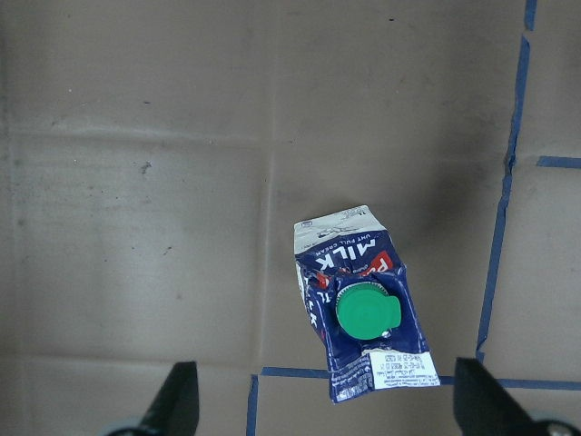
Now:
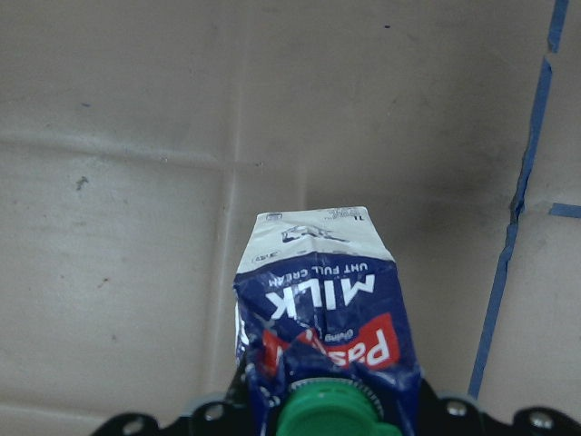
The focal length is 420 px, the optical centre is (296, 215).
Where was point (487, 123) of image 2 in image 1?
[479, 93]
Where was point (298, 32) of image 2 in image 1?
[318, 29]
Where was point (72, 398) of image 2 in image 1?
[145, 352]
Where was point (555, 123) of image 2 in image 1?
[536, 89]
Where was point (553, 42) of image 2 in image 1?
[529, 22]
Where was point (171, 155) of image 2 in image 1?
[219, 139]
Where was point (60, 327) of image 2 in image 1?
[133, 291]
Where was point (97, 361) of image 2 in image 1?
[165, 319]
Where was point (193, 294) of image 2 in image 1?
[244, 255]
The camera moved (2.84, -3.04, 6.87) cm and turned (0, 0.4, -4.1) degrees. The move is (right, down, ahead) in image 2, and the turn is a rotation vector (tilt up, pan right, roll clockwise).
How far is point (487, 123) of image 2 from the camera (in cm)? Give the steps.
Match in image 1: (479, 93)
Lens distortion: small
Corrected for the turn = (479, 93) rotated by (0, -0.4, 4.1) degrees = (484, 107)
Parallax in y = 107 - 123 = -16 px
Pixels from centre = 107 - 215 = -108 px
Depth = (focal length * move down - pixels from centre * move ahead) / parallax = (420 * (-3.04) - (-108) * 6.87) / (-16) = (-1276.8 - (-741.96)) / (-16) = -534.84 / (-16) = 33.4 cm
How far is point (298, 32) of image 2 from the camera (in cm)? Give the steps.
Match in image 1: (318, 29)
Lens distortion: small
Corrected for the turn = (318, 29) rotated by (0, -0.4, 4.1) degrees = (328, 31)
Parallax in x = 328 - 298 = 30 px
Pixels from centre = 328 - 296 = 32 px
Depth = (focal length * move right - pixels from centre * move ahead) / parallax = (420 * 2.84 - 32 * 6.87) / 30 = (1192.8 - 219.84) / 30 = 972.96 / 30 = 32.4 cm
